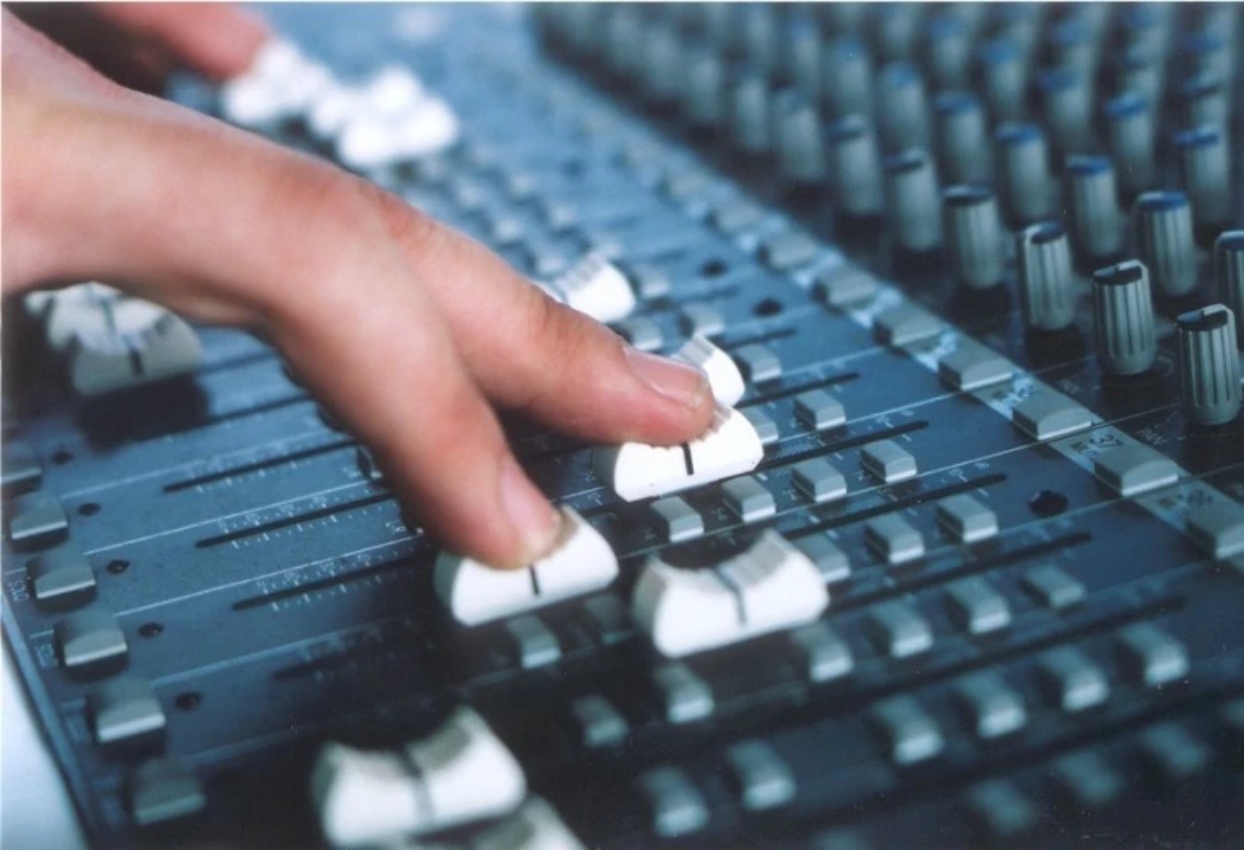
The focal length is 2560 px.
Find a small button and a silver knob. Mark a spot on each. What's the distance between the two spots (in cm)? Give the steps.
Small button: pixel (1135, 469), depth ≈ 32.0 cm
Silver knob: pixel (1209, 366), depth ≈ 32.7 cm
Difference in the image plane ≈ 1.7 cm
Depth difference = 32.7 - 32.0 = 0.7 cm
Total distance = sqrt(difference in the image plane^2 + depth difference^2) = sqrt(1.7^2 + 0.7^2) = 1.8 cm
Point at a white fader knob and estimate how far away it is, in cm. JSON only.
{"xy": [728, 598], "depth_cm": 29.7}
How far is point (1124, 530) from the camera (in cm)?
31.3
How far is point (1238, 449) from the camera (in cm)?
32.3
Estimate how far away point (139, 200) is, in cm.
31.8
